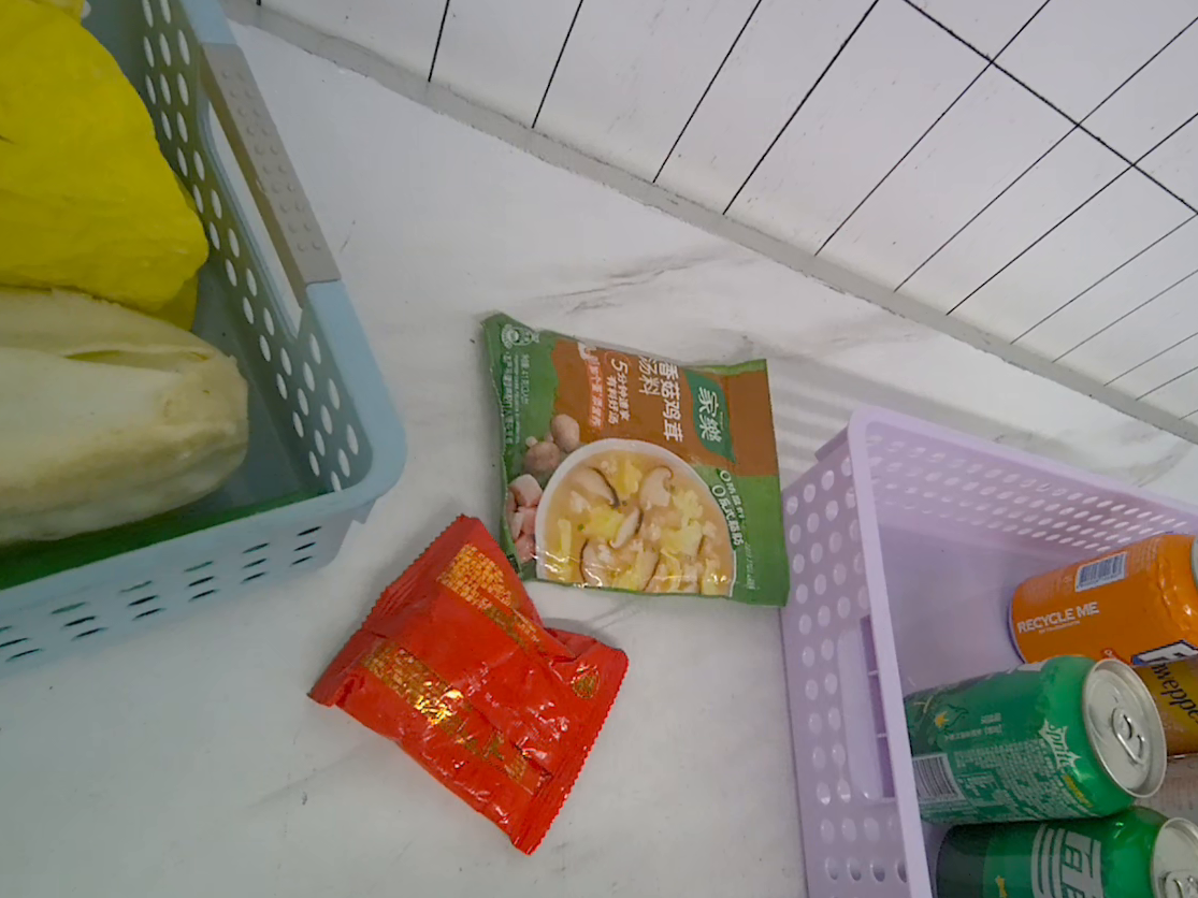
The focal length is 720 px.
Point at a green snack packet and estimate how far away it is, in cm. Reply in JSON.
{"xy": [639, 460], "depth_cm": 34.5}
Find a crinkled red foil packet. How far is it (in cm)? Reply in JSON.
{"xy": [489, 693], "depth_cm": 26.9}
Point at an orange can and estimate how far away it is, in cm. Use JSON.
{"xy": [1149, 603], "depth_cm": 38.6}
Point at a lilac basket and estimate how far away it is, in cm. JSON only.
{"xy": [926, 518], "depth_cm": 42.7}
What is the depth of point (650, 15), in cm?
35.5
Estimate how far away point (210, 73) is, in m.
0.219
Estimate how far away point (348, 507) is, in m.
0.206
